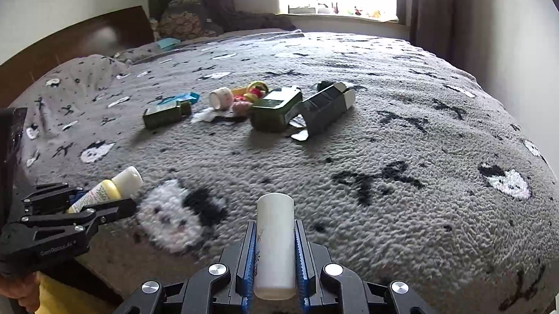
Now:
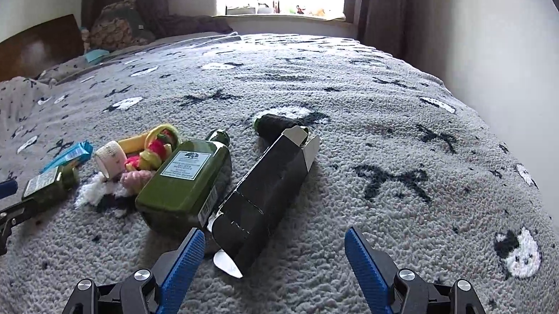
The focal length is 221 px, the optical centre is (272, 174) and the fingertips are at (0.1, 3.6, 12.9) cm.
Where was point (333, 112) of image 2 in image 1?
[370, 86]
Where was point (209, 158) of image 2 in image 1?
[292, 94]
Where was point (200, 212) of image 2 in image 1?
[286, 115]
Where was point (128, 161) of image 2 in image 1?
[236, 97]
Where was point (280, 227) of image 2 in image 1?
[328, 128]
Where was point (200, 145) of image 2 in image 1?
[285, 89]
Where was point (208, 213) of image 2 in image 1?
[290, 118]
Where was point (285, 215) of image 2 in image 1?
[331, 125]
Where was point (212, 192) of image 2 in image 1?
[292, 108]
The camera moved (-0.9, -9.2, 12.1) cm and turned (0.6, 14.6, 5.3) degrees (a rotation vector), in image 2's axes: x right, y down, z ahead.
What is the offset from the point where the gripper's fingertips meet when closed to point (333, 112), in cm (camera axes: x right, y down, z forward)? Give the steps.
Same point in image 1: (370, 86)
Lens distortion: too large to triangulate
Depth by eye: about 28.3 cm
Right of the camera: about 8.2 cm
Down from the camera: about -8.5 cm
Offset = (right, down, depth) - fingertips = (8.2, -8.5, 28.3) - (0.1, 3.6, 12.9) = (8.1, -12.1, 15.4) cm
Is that point where the fingertips would close? no
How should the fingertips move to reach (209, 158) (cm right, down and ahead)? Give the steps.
Same point in image 1: (292, 94)
Lens distortion: too large to triangulate
Depth by eye: about 15.9 cm
Right of the camera: about -4.7 cm
Down from the camera: about -1.2 cm
Offset = (right, down, depth) - fingertips = (-4.7, -1.2, 15.9) - (0.1, 3.6, 12.9) = (-4.8, -4.8, 3.0) cm
Is that point where the fingertips would close? no
